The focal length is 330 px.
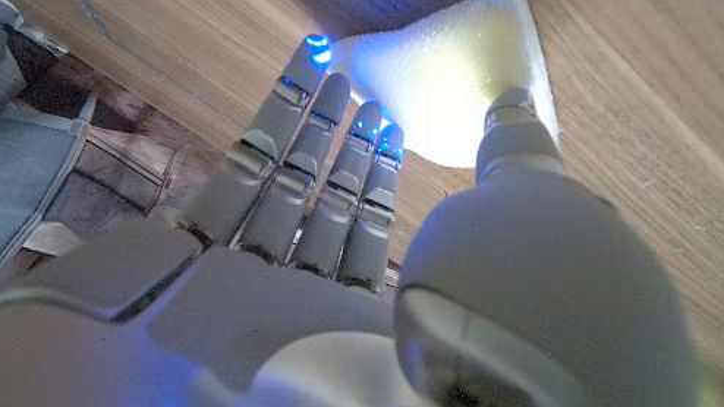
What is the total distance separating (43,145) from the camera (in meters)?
0.504

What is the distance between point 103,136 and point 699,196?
769mm

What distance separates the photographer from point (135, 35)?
31.6 cm

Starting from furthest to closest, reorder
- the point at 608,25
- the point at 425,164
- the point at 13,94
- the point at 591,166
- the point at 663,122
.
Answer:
the point at 13,94, the point at 425,164, the point at 591,166, the point at 663,122, the point at 608,25

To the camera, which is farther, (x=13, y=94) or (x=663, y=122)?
(x=13, y=94)

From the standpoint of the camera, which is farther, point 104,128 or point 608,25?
point 104,128

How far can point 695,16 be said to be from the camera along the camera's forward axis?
9.8cm

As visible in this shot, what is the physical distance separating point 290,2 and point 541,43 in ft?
0.394

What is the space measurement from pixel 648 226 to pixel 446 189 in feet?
0.407

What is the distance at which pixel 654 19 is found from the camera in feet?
0.339

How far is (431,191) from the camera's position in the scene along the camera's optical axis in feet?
0.981

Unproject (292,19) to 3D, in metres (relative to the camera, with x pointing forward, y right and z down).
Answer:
(0.179, -0.040, -0.097)

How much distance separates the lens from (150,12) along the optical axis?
25.2cm

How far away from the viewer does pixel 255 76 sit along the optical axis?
265 mm

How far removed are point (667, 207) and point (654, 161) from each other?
37mm

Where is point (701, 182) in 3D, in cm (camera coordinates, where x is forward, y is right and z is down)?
(15.1, 14.2, -0.9)

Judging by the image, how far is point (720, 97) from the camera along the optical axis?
0.380 ft

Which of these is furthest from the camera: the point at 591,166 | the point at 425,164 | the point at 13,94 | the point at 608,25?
the point at 13,94

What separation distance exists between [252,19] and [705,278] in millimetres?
313

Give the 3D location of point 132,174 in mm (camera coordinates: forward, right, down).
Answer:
(572, -431, -49)

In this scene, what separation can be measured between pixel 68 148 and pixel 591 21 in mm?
733

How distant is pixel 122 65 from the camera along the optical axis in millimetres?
437
